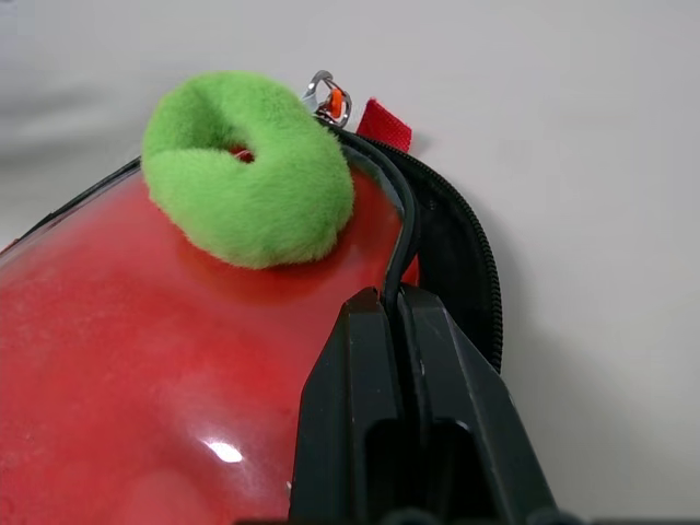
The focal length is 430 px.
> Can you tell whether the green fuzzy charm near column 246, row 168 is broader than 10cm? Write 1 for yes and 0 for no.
0
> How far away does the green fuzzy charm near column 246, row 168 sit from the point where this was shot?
about 11.5cm
